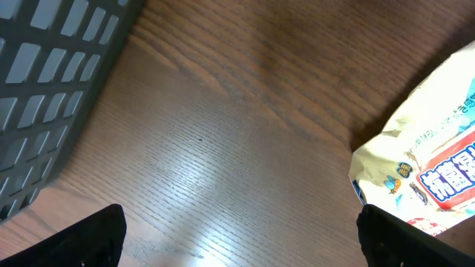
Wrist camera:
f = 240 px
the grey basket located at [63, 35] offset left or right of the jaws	0.112 metres to the left
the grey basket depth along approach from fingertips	0.093 metres
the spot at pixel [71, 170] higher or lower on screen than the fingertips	higher
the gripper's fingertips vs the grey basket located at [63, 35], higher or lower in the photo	lower
